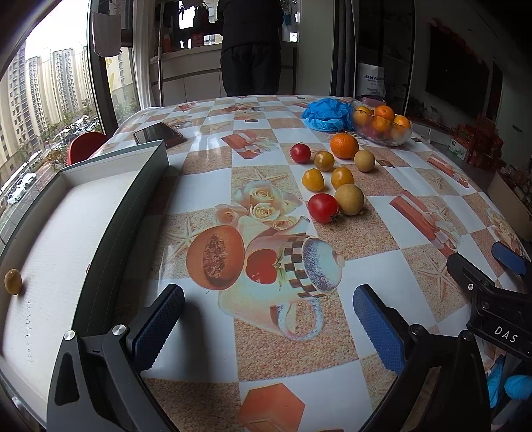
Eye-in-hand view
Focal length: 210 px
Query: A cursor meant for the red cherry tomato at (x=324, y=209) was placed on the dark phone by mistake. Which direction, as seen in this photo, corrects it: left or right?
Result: Right
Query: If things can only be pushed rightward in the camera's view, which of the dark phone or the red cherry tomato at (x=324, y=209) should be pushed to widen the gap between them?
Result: The red cherry tomato
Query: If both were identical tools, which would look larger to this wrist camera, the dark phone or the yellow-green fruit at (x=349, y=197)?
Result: The yellow-green fruit
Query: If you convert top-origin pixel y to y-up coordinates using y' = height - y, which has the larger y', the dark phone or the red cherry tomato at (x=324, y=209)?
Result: The dark phone
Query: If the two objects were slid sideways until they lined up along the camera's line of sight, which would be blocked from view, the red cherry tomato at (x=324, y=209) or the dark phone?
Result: The dark phone
